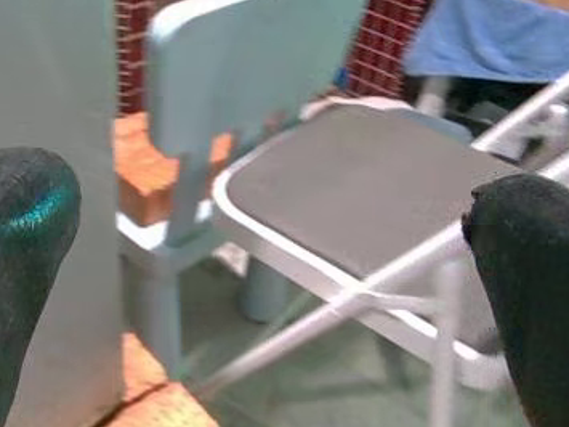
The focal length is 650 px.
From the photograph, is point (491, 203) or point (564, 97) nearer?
point (491, 203)

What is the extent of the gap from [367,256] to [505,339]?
1.983 ft

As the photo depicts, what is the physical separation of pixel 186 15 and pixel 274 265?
0.944ft

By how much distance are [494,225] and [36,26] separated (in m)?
0.40

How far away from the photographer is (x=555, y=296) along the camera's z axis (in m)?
0.08

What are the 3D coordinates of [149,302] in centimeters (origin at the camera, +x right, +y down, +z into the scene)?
(-18.4, 12.1, 87.2)

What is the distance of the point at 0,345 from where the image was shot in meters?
0.08

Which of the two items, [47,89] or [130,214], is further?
[130,214]

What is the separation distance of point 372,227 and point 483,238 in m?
0.64

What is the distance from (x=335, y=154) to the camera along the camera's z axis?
849mm

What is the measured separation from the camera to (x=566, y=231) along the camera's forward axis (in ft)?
0.27

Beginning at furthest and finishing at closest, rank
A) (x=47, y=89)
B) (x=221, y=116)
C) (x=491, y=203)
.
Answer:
1. (x=221, y=116)
2. (x=47, y=89)
3. (x=491, y=203)

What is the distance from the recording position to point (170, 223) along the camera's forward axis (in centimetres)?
82.7

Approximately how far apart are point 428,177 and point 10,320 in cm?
78.7

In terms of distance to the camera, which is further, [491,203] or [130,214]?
[130,214]

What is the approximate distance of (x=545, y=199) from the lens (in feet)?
0.30

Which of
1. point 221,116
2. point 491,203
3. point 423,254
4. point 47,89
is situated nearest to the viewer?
point 491,203

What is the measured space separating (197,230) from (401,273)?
333mm

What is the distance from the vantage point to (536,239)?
0.09 meters

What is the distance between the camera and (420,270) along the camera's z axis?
596 millimetres

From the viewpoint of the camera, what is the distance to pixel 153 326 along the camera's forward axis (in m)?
0.89

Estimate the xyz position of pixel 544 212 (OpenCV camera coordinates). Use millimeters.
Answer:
(34, 0, 90)

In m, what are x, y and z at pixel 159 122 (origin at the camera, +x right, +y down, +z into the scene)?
(-0.132, -0.095, 0.666)
